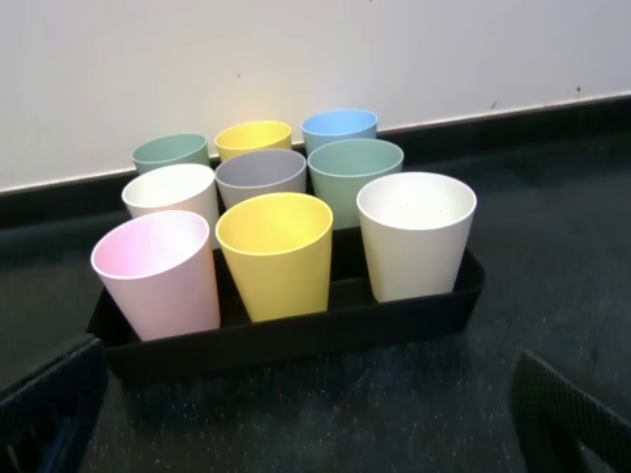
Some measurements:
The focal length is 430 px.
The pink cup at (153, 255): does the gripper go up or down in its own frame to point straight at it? down
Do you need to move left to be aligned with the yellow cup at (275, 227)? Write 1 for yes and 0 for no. 1
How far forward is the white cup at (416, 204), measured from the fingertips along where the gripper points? around 0.215 meters
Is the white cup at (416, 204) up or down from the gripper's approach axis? down
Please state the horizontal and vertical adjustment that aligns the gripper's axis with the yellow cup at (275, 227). 0.020 meters left; 0.055 meters down
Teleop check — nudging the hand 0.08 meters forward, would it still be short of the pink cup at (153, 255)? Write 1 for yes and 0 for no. 1
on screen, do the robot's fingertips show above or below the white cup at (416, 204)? below
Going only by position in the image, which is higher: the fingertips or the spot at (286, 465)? the fingertips
